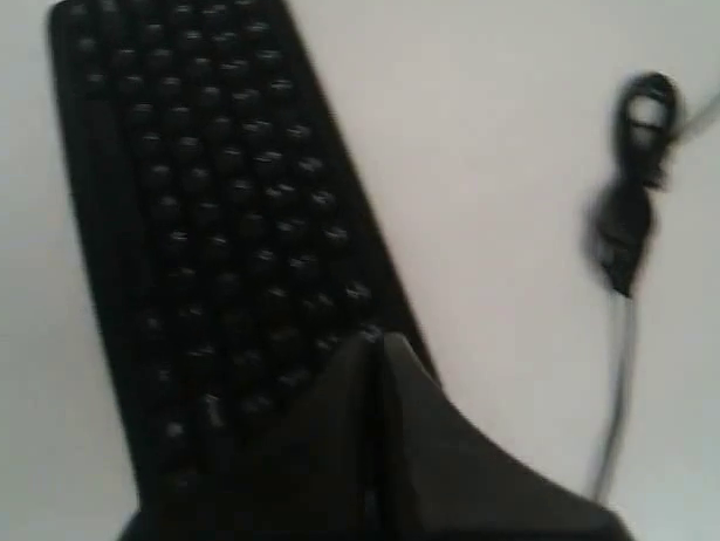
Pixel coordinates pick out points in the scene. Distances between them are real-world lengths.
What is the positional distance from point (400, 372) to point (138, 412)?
195 mm

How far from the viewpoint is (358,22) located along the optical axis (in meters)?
0.323

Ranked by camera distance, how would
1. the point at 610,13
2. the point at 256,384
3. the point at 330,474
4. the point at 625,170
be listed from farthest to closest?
the point at 610,13 → the point at 625,170 → the point at 256,384 → the point at 330,474

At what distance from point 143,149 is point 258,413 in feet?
0.481

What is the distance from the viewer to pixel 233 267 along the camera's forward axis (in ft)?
0.884

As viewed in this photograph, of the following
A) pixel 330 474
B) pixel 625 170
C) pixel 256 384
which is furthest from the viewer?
pixel 625 170

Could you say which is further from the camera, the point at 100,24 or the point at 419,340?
the point at 100,24

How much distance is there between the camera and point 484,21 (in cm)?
31.5

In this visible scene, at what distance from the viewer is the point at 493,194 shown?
286 mm

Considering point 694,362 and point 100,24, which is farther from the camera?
point 100,24

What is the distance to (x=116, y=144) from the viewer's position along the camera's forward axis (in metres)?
0.297

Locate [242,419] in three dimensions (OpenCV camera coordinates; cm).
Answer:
(-5.0, 6.3, 25.0)

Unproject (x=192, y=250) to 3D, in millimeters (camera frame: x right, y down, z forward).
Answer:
(-79, -10, 274)

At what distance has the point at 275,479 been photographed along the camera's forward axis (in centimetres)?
6.4

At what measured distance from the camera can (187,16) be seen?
315 mm

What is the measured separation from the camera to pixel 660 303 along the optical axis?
10.35 inches

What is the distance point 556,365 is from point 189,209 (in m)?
0.186

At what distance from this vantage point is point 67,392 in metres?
0.280

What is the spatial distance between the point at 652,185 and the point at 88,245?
275 millimetres

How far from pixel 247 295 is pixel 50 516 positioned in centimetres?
13.0

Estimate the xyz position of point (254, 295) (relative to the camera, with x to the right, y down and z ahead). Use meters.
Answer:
(-0.048, 0.011, 0.264)

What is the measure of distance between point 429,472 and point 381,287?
0.193 meters

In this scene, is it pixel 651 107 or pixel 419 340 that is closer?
pixel 419 340
